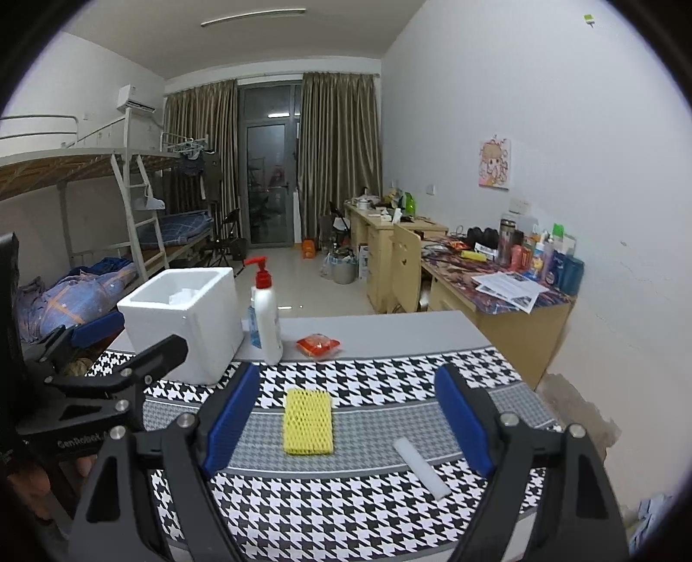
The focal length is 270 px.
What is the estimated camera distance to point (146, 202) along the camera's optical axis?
1585 mm

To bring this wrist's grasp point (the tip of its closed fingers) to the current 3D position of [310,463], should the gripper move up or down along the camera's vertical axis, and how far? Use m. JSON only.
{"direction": "down", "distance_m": 0.181}

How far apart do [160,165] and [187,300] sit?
10.718ft

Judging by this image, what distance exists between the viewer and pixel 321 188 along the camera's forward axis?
357.0cm

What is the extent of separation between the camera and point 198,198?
10.871ft

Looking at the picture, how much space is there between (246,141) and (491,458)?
168.12 inches

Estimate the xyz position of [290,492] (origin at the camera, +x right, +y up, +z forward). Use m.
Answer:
(-0.067, -0.236, 0.248)

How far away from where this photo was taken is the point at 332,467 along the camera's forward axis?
28.6cm

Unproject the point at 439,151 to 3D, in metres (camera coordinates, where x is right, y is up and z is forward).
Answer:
(0.769, 1.185, 1.873)

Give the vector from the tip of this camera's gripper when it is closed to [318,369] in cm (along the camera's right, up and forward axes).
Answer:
(-5.1, -9.9, 33.6)

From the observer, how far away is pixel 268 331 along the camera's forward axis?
440 mm

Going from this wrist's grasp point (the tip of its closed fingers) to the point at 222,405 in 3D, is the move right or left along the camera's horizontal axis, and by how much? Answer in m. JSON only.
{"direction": "left", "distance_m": 0.045}

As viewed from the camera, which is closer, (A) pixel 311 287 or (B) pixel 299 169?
(A) pixel 311 287

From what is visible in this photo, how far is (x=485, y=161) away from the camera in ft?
4.325

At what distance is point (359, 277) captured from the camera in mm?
2821

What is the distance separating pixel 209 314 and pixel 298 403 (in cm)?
19.8

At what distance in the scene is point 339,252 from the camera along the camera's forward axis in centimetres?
274.3

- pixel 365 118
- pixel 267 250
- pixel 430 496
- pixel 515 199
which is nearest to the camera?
pixel 430 496

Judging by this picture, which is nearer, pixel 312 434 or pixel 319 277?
pixel 312 434

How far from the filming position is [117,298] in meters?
1.315

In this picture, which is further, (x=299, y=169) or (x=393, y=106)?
(x=299, y=169)

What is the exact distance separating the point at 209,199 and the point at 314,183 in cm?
149.1

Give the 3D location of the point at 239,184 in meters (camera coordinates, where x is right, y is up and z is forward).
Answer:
(-1.587, 1.636, 3.474)

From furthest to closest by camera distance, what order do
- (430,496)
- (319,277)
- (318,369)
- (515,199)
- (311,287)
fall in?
(319,277), (311,287), (515,199), (318,369), (430,496)

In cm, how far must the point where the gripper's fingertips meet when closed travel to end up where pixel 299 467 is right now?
24.8

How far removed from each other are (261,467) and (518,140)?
1605 millimetres

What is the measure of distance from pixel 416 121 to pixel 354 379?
2.666 m
